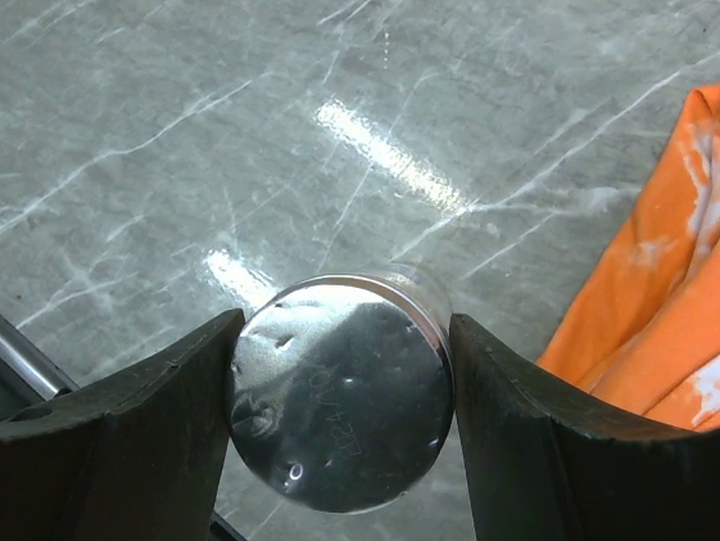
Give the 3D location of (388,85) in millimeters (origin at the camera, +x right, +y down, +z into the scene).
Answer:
(15, -100, 272)

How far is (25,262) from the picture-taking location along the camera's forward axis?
30.3 centimetres

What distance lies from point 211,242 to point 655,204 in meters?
0.232

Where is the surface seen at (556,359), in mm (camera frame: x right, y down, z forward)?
(94, 42, 241)

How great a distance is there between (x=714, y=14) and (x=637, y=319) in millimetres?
160

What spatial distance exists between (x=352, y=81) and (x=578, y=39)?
120 mm

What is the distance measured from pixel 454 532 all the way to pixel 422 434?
7.07 inches

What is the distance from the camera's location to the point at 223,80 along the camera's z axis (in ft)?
0.937

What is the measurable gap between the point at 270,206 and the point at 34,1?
0.652ft

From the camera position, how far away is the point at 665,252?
0.238m

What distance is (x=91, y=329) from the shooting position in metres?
0.296

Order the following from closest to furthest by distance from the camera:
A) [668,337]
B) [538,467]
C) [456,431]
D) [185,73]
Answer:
[538,467] → [668,337] → [456,431] → [185,73]

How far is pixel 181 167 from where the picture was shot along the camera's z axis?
28.9cm

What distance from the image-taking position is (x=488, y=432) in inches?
3.98

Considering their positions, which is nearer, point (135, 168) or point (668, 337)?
point (668, 337)

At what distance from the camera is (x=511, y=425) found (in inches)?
3.31

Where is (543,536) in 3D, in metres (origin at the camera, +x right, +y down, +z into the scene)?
(0.026, 0.037, 0.071)

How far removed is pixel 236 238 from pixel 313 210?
0.047 meters

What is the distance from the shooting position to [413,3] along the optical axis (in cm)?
27.1

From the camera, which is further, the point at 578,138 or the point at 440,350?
the point at 578,138

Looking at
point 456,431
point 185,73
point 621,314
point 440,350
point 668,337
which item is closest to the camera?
point 440,350

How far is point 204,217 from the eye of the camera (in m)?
0.286

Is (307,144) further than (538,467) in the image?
Yes
